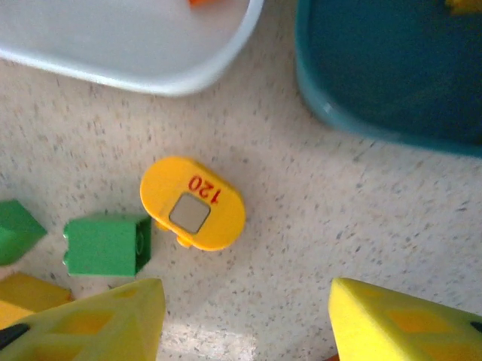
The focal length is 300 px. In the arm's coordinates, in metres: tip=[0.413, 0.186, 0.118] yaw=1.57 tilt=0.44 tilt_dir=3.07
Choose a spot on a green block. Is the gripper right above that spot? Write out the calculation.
Green block: pixel (105, 244)
Going straight down, the gripper lands at: (240, 232)
Error right in the picture ≈ -0.076 m
Error up in the picture ≈ 0.000 m
Picture right, in the arm's axes = (cos(yaw), sin(yaw)) = (cos(1.57), sin(1.57)) = (0.001, 1.000)
Picture up, in the arm's axes = (-sin(yaw), cos(yaw)) = (-1.000, 0.001)
Move = error right × picture right + error up × picture up = -0.076 × (0.001, 1.000) + 0.000 × (-1.000, 0.001) = (0.000, -0.076) m
New position = tip + move = (0.413, 0.186) + (0.000, -0.076) = (0.413, 0.110) m
Length of the move = √(0.000² + (-0.076)²) = 0.076 m
Lined up (within 0.02 m)? 0.076 ≥ 0.02, so no
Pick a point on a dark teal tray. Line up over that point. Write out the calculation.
Dark teal tray: pixel (392, 75)
Going straight down, the gripper lands at: (240, 232)
Error right in the picture ≈ 0.101 m
Error up in the picture ≈ 0.103 m
Picture right, in the arm's axes = (cos(yaw), sin(yaw)) = (cos(1.57), sin(1.57)) = (0.001, 1.000)
Picture up, in the arm's axes = (-sin(yaw), cos(yaw)) = (-1.000, 0.001)
Move = error right × picture right + error up × picture up = 0.101 × (0.001, 1.000) + 0.103 × (-1.000, 0.001) = (-0.103, 0.101) m
New position = tip + move = (0.413, 0.186) + (-0.103, 0.101) = (0.310, 0.287) m
Length of the move = √((-0.103)² + 0.101²) = 0.144 m
Already lined up (within 0.02 m)? 0.144 ≥ 0.02, so no
